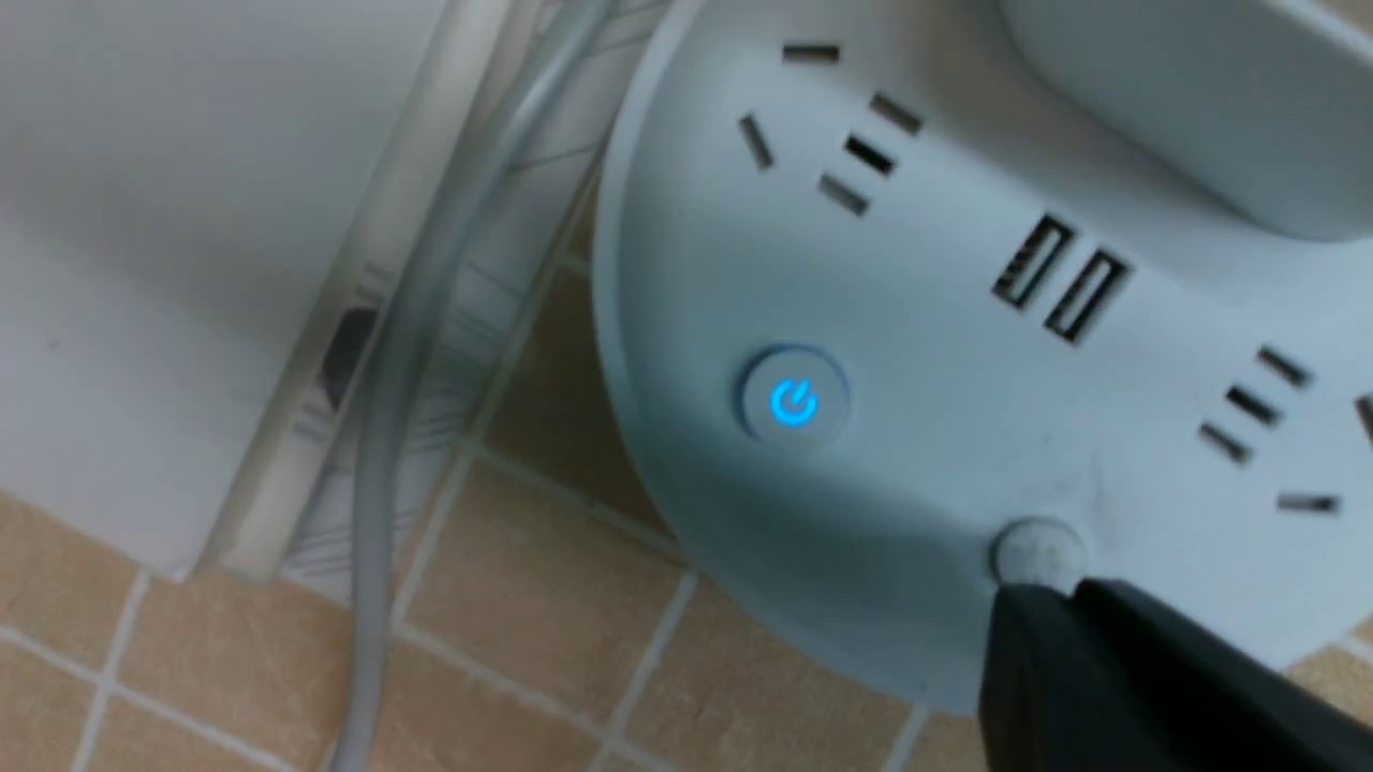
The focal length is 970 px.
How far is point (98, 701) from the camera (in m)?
0.200
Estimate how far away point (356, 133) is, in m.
0.142
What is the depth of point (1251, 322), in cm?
13.5
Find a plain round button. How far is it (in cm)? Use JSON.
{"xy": [1036, 552], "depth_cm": 14.2}
